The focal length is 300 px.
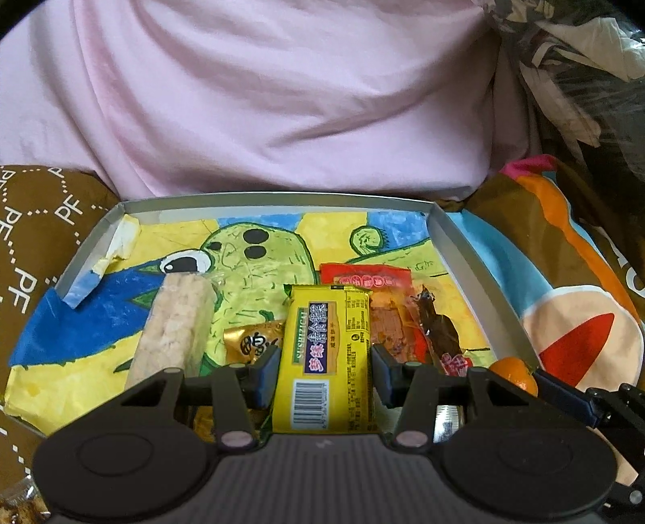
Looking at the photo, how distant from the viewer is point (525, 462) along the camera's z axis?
0.044 m

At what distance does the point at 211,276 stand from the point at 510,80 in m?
0.509

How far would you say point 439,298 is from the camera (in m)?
0.240

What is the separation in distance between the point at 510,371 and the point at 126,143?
390 mm

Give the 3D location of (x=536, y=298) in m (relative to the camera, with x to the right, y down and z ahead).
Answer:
(0.180, 0.016, 0.209)

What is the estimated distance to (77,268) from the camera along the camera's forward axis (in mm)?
196

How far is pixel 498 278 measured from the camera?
0.259 meters

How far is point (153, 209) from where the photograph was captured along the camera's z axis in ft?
0.905

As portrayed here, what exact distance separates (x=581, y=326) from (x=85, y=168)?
0.505 meters

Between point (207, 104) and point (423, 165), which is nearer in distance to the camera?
point (207, 104)

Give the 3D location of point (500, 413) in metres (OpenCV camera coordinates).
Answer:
(0.045, 0.035, 0.062)

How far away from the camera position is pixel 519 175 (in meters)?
0.286

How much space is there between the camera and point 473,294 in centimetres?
23.4

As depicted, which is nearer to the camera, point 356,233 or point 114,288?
point 114,288

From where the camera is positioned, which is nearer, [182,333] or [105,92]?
[182,333]

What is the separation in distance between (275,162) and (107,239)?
0.639ft

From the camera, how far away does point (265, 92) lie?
0.271m

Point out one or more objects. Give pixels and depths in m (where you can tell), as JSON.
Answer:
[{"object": "tray", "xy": [278, 200], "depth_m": 0.293}, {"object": "red wrapper", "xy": [367, 278]}, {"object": "yellow snack packet", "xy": [329, 355], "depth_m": 0.147}]
